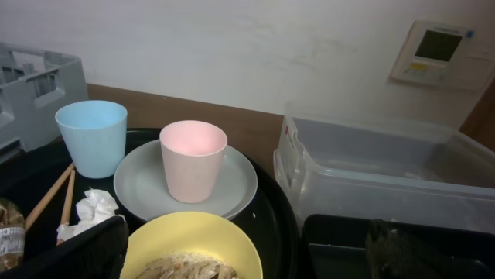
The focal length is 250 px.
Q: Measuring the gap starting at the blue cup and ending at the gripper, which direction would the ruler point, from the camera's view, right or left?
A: right
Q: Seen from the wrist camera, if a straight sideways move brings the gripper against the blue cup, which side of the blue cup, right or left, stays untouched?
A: left
